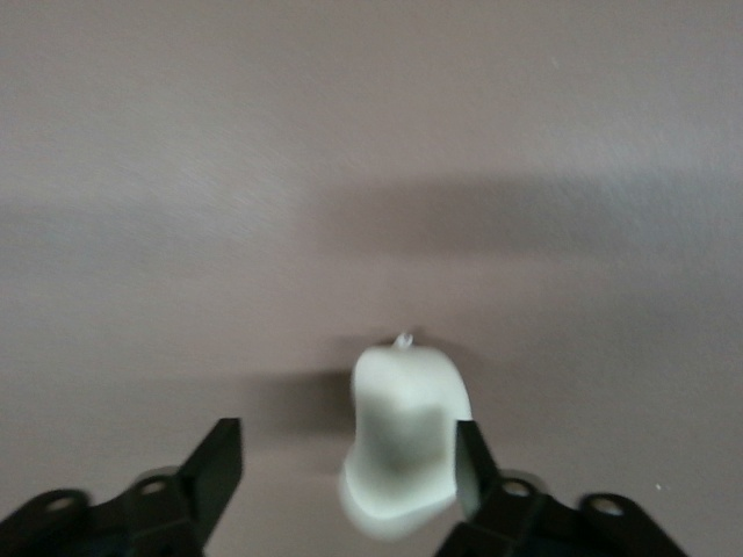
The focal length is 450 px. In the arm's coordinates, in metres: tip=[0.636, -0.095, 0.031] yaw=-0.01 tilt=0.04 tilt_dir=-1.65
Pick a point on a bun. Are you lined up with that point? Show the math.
Bun: at (406, 434)
Where the gripper would land: (349, 433)
Error right in the picture ≈ 0.022 m
Error up in the picture ≈ 0.007 m
Picture right, in the arm's axes = (cos(yaw), sin(yaw)) = (cos(-0.01), sin(-0.01)) = (1.000, -0.010)
Picture up, in the arm's axes = (-sin(yaw), cos(yaw)) = (0.010, 1.000)
Move = error right × picture right + error up × picture up = 0.022 × (1.000, -0.010) + 0.007 × (0.010, 1.000) = (0.022, 0.007) m
New position = tip + move = (0.636, -0.095) + (0.022, 0.007) = (0.658, -0.088) m
Distance to move = √(0.022² + 0.007²) = 0.023 m
Lined up (within 0.02 m)? 0.023 ≥ 0.02, so no
